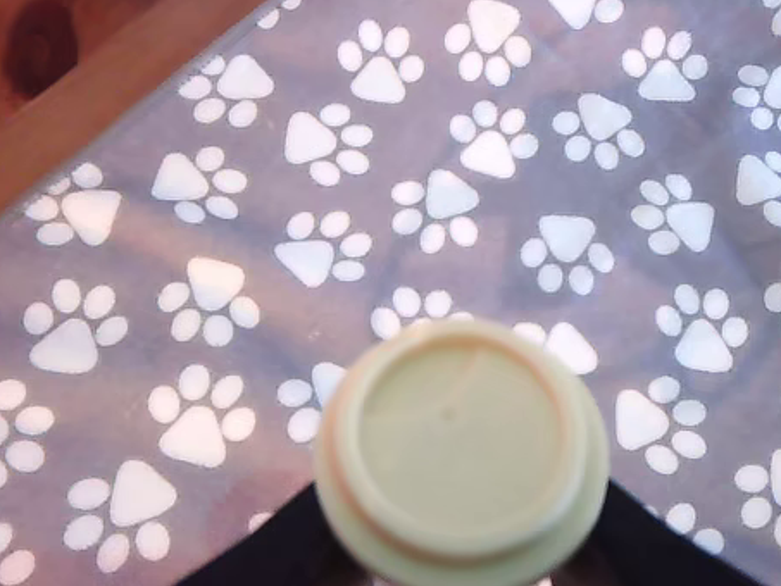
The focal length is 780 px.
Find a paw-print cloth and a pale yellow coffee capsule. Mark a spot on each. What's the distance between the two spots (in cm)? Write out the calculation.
Paw-print cloth: at (638, 118), depth ≈ 30.3 cm
Pale yellow coffee capsule: at (462, 455), depth ≈ 8.4 cm
Gap in the image plane ≈ 11.5 cm
Depth gap = 30.3 - 8.4 = 21.9 cm
Straight-line distance = sqrt(gap in the image plane^2 + depth gap^2) = sqrt(11.5^2 + 21.9^2) = 24.7 cm
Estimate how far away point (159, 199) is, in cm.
27.0
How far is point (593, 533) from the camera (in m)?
0.096
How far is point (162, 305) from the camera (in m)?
0.258
